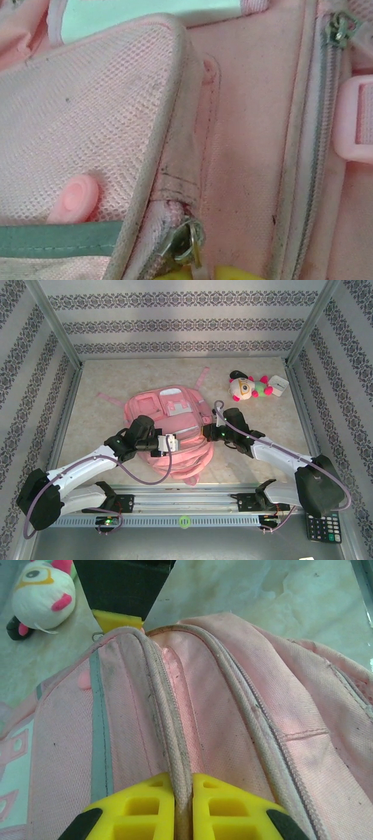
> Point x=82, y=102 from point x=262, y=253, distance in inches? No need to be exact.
3
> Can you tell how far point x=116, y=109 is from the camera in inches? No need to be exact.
5
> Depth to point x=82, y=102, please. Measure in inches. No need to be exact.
5
